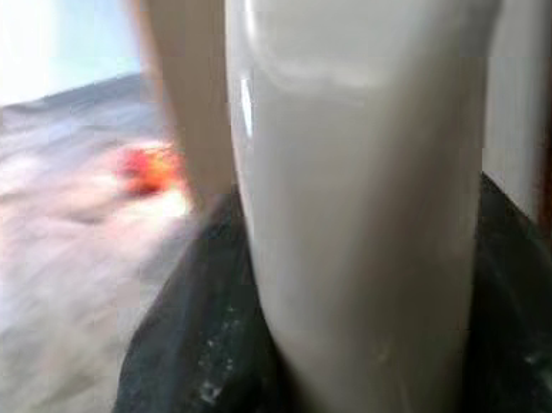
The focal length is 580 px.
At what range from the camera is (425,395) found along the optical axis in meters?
0.06

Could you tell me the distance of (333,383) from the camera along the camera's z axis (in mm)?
57

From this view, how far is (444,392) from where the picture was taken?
0.06 meters

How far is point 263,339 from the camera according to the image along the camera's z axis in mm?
57

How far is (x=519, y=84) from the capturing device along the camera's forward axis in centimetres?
86.4

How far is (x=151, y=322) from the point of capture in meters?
0.06

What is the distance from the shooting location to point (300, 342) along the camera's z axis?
0.186ft
